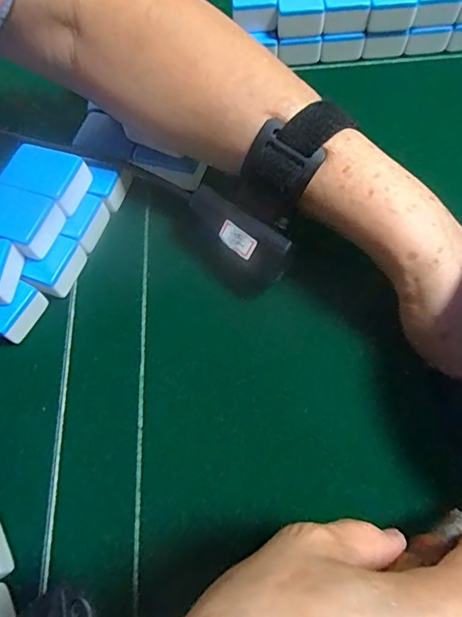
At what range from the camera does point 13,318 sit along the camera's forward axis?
0.285 m

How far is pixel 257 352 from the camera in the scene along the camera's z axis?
11.57 inches

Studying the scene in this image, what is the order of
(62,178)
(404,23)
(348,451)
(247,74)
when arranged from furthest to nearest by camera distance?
1. (404,23)
2. (62,178)
3. (348,451)
4. (247,74)

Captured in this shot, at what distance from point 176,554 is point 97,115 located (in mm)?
295

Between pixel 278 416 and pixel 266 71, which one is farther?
pixel 278 416

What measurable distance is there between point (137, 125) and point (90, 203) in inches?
2.46

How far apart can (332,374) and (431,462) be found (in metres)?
0.071

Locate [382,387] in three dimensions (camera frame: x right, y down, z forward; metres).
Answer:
(0.090, 0.047, 0.281)

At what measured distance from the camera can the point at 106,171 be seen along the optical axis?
1.045 feet

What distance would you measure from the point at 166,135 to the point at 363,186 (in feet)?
0.390

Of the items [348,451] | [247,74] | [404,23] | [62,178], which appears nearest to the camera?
[247,74]

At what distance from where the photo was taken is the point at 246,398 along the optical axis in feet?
0.925

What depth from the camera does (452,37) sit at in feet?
1.194

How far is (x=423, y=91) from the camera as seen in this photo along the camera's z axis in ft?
1.303

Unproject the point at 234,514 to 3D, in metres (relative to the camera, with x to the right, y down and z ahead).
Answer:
(0.002, 0.110, 0.256)

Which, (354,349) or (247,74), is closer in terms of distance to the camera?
(247,74)

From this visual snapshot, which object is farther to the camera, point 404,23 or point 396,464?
point 404,23

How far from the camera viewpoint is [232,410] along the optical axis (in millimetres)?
280

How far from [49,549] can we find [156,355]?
11.7 cm

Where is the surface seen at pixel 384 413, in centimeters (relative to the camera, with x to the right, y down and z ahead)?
(8.9, 6.1, 27.5)

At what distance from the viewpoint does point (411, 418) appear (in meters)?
0.271

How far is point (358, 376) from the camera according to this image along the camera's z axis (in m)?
0.286

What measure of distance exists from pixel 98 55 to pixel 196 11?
0.058m
